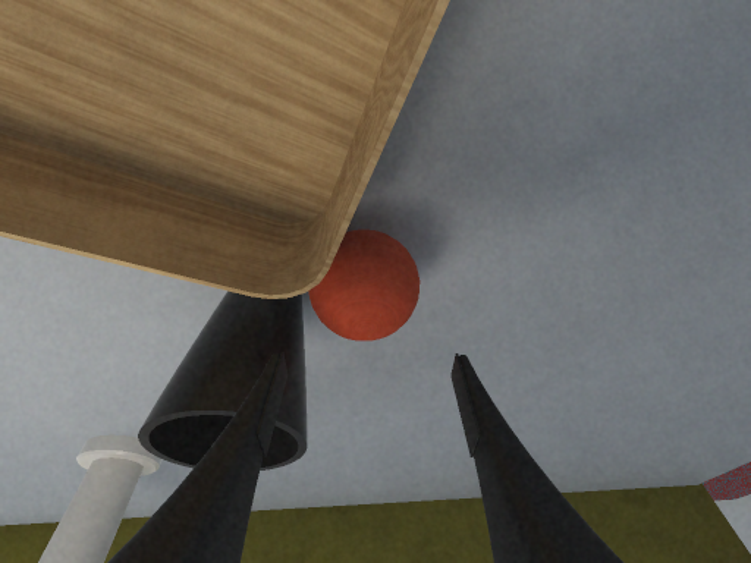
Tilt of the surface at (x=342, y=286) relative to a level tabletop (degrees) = 48
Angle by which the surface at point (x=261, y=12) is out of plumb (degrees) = 90
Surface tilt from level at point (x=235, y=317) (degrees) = 82
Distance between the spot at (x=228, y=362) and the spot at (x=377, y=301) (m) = 0.078
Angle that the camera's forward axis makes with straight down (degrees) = 43
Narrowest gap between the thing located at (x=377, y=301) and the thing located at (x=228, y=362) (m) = 0.016
